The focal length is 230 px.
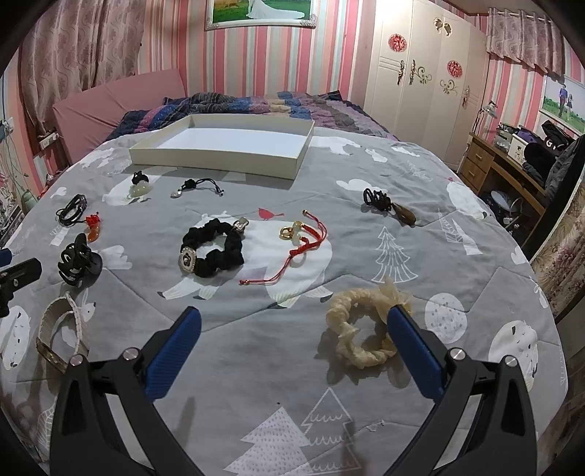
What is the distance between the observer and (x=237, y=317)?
167 mm

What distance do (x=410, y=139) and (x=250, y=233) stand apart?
106.89 inches

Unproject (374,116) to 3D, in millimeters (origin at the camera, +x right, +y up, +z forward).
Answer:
(887, 1342, 2072)

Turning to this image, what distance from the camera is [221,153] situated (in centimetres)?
30.9

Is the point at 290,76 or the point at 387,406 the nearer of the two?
the point at 387,406

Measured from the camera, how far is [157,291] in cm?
17.2

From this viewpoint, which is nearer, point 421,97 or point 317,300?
point 317,300

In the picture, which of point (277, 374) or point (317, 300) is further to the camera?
point (317, 300)

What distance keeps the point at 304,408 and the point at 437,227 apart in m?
0.283

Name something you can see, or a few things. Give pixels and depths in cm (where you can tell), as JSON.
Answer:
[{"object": "red cord bracelet", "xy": [307, 244]}, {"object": "tray", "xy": [219, 156], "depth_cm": 31.1}, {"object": "cream scrunchie", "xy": [362, 330]}, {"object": "folded quilt", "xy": [256, 104], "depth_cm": 150.3}, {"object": "black scrunchie", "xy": [214, 251], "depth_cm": 19.0}, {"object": "wooden desk", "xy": [512, 172]}]

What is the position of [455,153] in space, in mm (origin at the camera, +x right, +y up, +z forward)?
(2133, 1144, 2222)

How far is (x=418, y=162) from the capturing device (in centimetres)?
44.3

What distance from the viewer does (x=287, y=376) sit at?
0.136 meters

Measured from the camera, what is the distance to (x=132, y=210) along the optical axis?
0.817 feet

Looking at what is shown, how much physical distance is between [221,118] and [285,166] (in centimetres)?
32.0

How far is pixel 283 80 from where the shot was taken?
7.601 ft

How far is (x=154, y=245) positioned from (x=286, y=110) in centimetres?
164.4

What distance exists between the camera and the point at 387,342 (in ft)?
0.504
